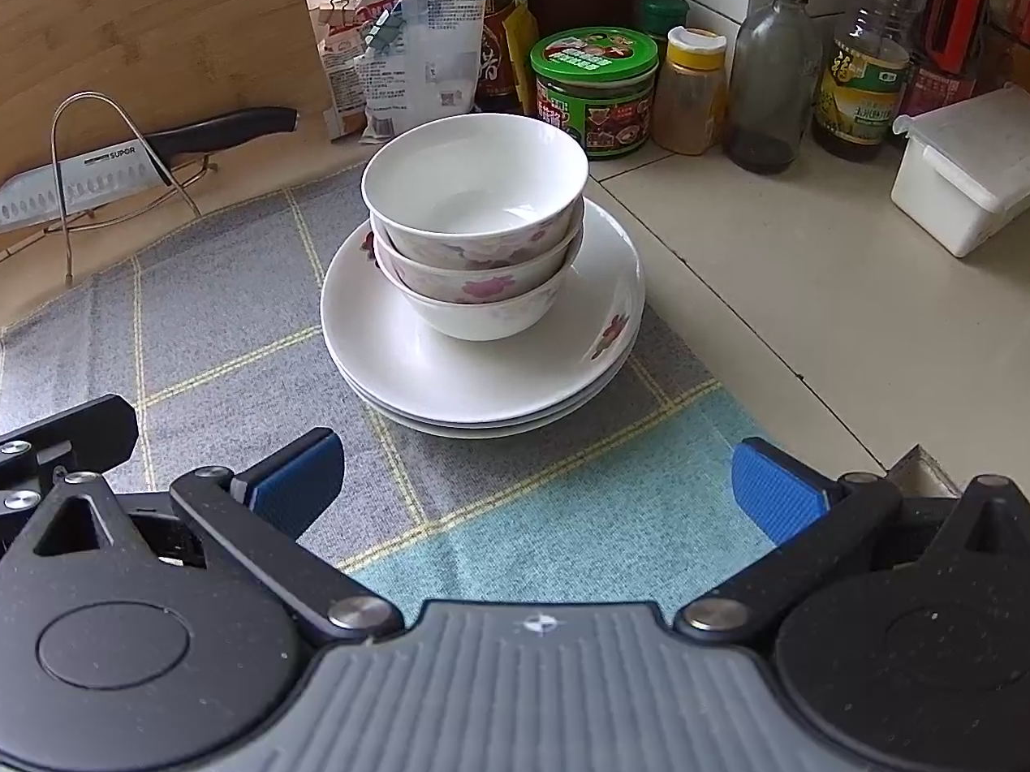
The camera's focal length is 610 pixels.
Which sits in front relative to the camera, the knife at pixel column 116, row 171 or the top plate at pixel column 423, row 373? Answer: top plate
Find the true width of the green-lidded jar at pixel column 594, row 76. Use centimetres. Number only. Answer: 9.3
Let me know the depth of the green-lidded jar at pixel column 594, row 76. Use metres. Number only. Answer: 0.423
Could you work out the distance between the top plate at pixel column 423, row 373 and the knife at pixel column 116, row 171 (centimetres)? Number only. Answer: 31.5
